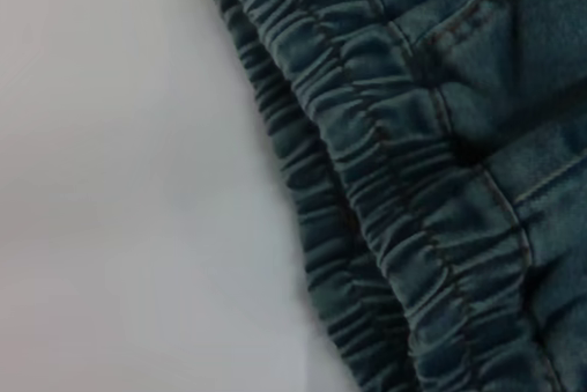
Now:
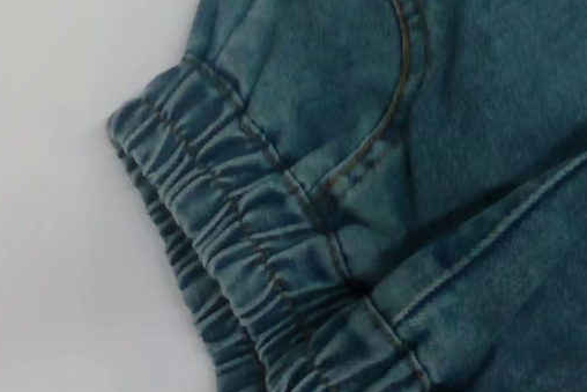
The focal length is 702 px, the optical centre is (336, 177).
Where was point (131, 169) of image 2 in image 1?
[226, 8]
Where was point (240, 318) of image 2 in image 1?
[336, 163]
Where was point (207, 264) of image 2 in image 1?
[307, 105]
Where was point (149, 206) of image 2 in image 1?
[241, 49]
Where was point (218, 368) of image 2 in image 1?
[302, 216]
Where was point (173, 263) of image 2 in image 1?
[263, 109]
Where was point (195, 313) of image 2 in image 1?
[283, 159]
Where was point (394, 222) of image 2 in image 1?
[497, 84]
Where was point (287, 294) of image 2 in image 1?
[386, 142]
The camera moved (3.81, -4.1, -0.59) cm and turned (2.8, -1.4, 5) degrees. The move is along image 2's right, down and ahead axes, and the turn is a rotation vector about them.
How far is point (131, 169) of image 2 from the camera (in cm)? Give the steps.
Same point in image 1: (226, 8)
Lens distortion: small
Without the rotation = (226, 8) rotated by (-2.8, 1.4, -5) degrees = (232, 54)
Disparity in y = 54 - 169 = -115 px
Pixels from centre = 54 - 177 = -123 px
Depth = (focal length · move down - pixels from centre · move ahead) / disparity = (702 · (-4.1) - (-123) · (-0.59)) / (-115) = (-2878.2 - 72.57) / (-115) = -2950.77 / (-115) = 25.7 cm
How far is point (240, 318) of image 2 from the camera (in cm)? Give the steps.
Same point in image 1: (336, 163)
Lens distortion: small
Without the rotation = (336, 163) rotated by (-2.8, 1.4, -5) degrees = (353, 197)
Disparity in y = 197 - 318 = -121 px
Pixels from centre = 197 - 177 = 20 px
Depth = (focal length · move down - pixels from centre · move ahead) / disparity = (702 · (-4.1) - 20 · (-0.59)) / (-121) = (-2878.2 - (-11.8)) / (-121) = -2866.4 / (-121) = 23.7 cm
